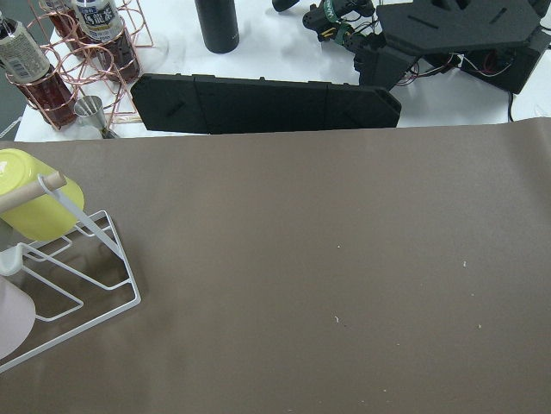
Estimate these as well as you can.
pixel 335,116 depth from viewpoint - 0.578 metres
distance from camera to pixel 465,285 - 0.456 metres
distance from camera to pixel 440,278 - 0.461 metres
pixel 524,159 camera range - 0.529 metres
